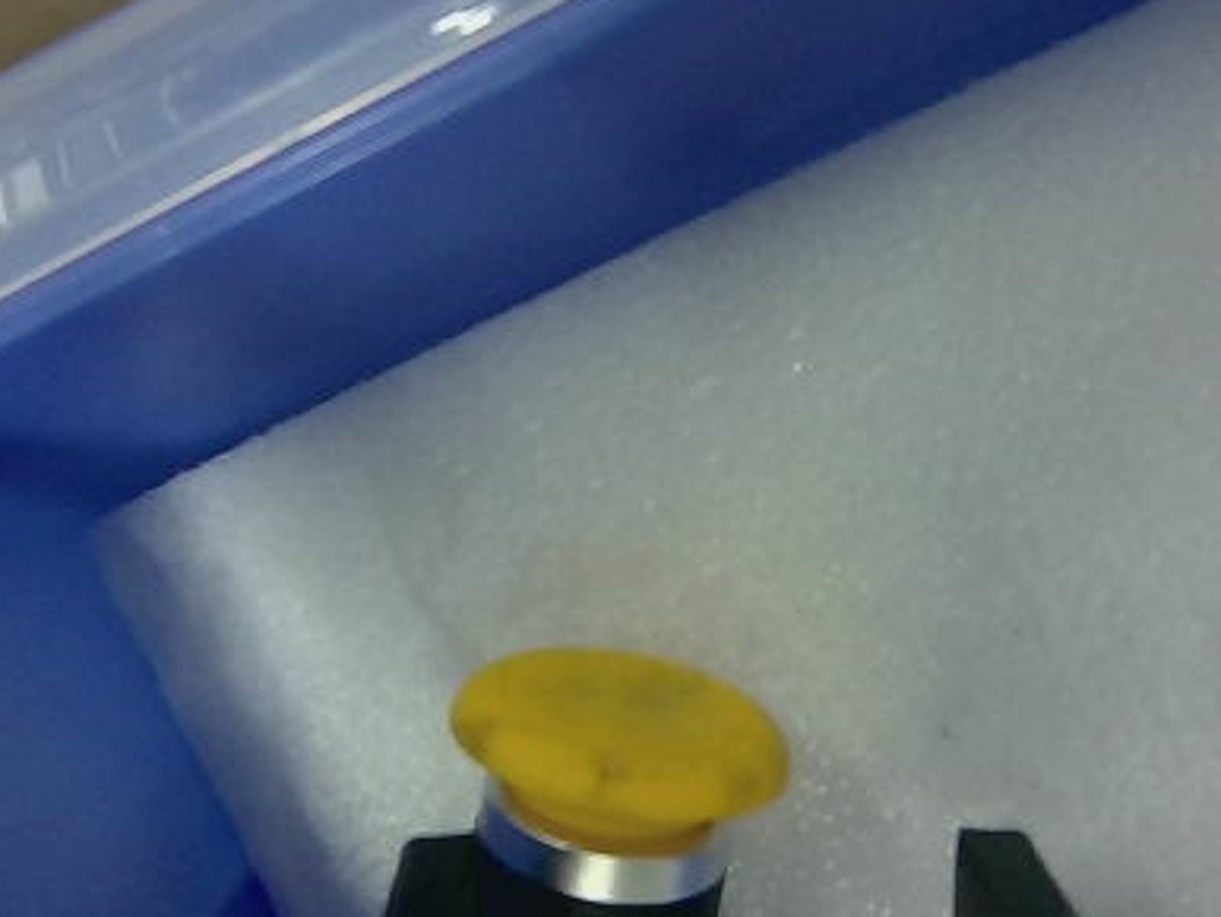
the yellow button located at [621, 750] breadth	3.6 cm
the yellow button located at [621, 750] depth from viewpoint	15.6 cm
